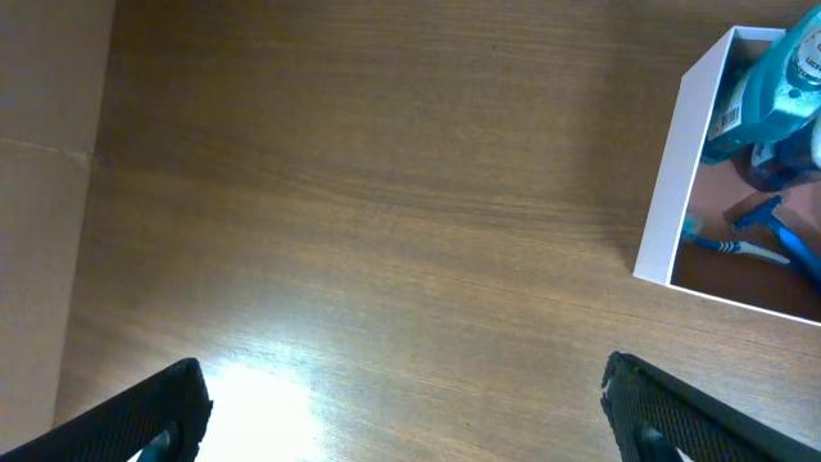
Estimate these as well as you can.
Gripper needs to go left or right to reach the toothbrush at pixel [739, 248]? right
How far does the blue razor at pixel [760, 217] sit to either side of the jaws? right by 30.3 cm
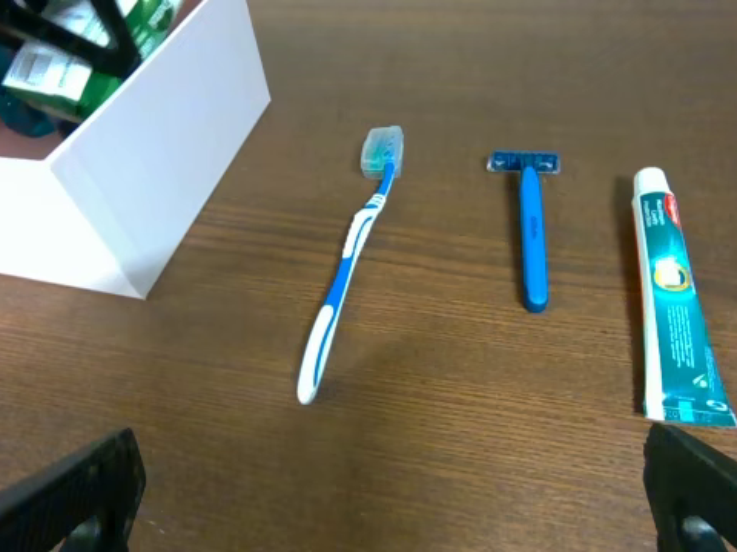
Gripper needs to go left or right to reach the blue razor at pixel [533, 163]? right
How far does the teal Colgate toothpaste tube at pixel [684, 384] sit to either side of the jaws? right by 12.7 cm
